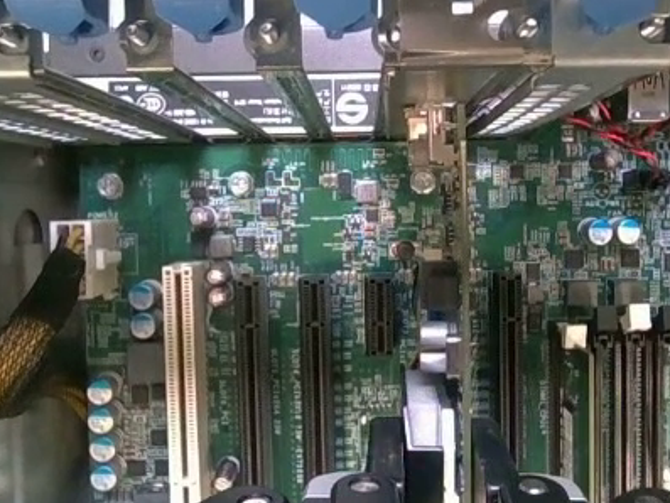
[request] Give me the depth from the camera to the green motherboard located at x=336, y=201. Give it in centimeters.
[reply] 21.5 cm.
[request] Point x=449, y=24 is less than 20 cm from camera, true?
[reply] Yes.
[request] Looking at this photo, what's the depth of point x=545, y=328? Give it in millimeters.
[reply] 215 mm.
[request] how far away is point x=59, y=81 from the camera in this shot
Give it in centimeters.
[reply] 11.6 cm.
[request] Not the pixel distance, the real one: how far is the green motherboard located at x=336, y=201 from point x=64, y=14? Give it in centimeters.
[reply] 12.7 cm.
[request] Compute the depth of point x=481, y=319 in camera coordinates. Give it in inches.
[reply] 8.4 in.
